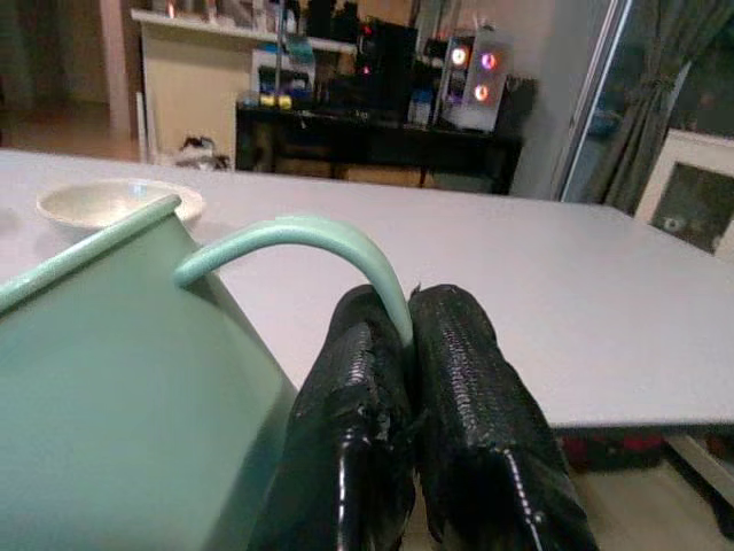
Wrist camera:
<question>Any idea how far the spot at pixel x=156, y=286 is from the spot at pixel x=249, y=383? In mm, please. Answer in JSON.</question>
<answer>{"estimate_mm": 26}</answer>
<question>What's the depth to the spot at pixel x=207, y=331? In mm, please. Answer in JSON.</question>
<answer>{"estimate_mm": 90}</answer>
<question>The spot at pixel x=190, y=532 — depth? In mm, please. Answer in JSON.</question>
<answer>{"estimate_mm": 79}</answer>
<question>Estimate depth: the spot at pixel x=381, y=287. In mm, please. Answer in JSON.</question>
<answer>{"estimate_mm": 82}</answer>
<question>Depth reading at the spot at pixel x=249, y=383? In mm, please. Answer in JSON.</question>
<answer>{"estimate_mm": 94}</answer>
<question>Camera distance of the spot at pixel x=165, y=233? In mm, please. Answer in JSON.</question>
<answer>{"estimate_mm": 91}</answer>
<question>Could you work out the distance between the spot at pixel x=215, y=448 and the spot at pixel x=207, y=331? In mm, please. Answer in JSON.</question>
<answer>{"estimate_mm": 21}</answer>
